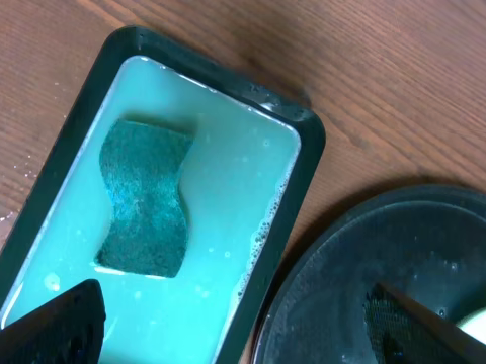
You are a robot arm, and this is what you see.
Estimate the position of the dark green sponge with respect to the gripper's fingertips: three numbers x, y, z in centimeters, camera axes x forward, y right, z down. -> [15.8, -6.9, -5.8]
